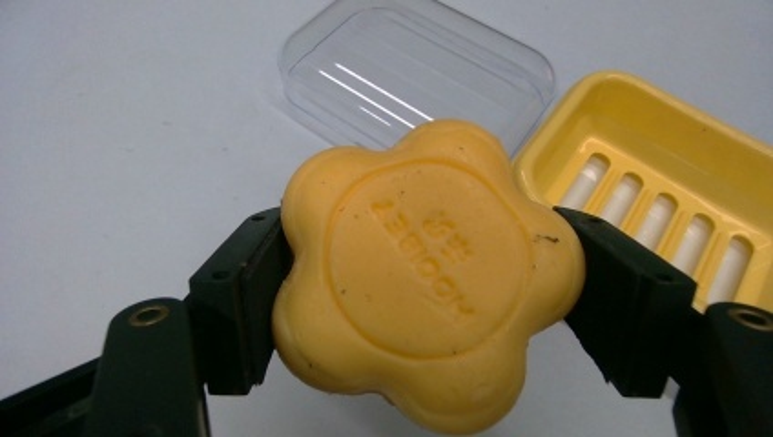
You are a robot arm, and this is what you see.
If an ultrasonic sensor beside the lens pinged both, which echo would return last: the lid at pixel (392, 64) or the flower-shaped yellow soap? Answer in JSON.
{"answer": "the lid"}
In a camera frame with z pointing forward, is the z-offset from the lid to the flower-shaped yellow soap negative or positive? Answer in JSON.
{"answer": "negative"}
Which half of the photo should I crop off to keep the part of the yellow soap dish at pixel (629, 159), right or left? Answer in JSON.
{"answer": "left"}
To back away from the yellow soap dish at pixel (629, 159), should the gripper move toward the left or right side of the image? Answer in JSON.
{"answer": "left"}
